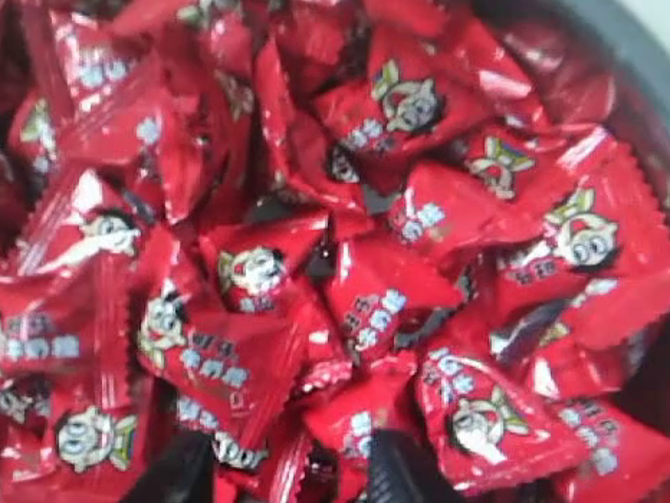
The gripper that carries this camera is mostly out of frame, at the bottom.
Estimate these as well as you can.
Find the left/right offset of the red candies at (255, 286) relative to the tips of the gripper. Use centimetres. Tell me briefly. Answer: Just about 0.7 cm left.
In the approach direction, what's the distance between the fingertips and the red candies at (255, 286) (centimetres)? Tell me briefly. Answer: That'd be 3.5 cm.
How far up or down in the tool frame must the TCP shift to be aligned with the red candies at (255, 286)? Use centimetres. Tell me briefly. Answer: It's 2.2 cm up.
